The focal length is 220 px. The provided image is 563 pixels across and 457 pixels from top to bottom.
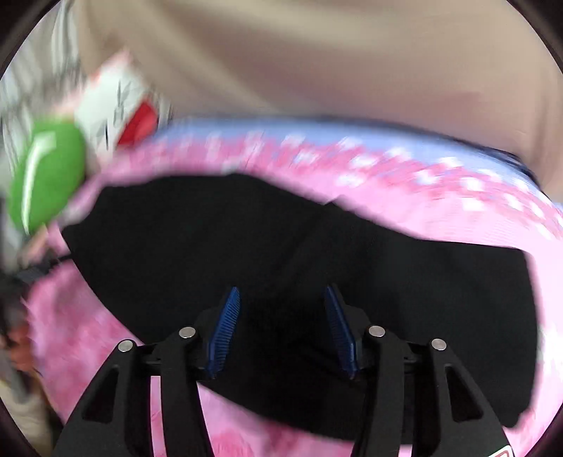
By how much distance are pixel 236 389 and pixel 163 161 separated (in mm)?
408

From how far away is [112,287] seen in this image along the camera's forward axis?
0.558 feet

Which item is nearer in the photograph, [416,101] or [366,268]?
[366,268]

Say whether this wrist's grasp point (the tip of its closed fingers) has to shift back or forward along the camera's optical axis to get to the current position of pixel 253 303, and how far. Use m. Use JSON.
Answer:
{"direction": "forward", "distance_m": 0.028}

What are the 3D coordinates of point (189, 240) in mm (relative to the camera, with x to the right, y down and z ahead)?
(-93, 6, 200)

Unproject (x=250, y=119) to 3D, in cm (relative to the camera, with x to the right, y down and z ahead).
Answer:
(-7.5, -25.9, 43.6)

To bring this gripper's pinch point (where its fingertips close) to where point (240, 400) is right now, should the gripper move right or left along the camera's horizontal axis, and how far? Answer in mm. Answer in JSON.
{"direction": "left", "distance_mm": 28}

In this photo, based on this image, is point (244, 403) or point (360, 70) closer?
point (244, 403)

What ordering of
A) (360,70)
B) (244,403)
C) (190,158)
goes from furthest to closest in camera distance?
(190,158) > (360,70) > (244,403)

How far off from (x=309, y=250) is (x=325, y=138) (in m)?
0.245

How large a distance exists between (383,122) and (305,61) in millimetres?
178

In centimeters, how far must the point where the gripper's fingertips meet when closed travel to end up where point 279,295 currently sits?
3.4

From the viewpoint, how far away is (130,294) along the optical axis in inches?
6.45

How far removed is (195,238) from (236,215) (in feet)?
0.158

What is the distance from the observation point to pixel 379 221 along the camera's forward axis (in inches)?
8.16

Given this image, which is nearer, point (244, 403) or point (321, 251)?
point (244, 403)

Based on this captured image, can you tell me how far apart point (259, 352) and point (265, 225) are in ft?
0.383

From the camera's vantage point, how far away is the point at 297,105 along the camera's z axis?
0.367m

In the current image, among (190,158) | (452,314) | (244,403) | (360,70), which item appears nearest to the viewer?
(244,403)

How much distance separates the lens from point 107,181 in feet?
1.146

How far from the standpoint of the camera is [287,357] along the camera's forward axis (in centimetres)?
12.9

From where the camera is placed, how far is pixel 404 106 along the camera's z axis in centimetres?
27.9

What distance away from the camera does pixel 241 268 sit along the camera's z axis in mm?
179

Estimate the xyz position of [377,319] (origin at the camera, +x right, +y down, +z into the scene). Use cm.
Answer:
(6.9, 6.2, 13.9)

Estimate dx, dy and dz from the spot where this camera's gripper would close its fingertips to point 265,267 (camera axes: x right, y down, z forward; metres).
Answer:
(-0.015, -0.009, 0.050)

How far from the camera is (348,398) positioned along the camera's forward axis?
10.3cm

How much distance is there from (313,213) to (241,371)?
158 mm
